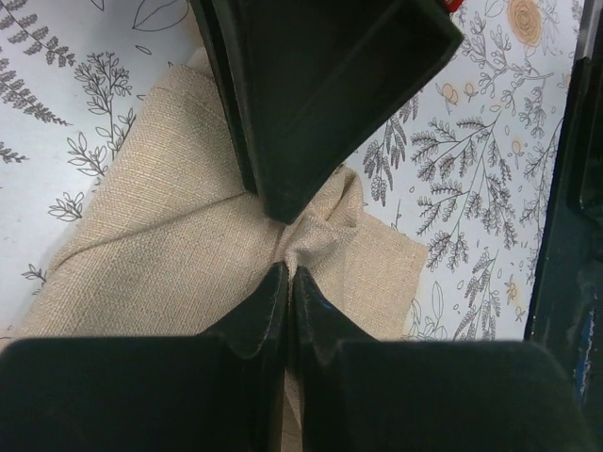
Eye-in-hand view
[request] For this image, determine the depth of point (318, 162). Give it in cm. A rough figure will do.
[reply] 13 centimetres.
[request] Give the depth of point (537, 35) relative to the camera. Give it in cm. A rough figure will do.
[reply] Its depth is about 27 centimetres.
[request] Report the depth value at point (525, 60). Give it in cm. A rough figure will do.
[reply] Its depth is about 26 centimetres.
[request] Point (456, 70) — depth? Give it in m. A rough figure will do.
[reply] Roughly 0.22 metres from the viewpoint.
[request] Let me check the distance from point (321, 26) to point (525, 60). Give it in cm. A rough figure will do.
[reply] 23 centimetres or so.
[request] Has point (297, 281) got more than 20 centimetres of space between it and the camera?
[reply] No.
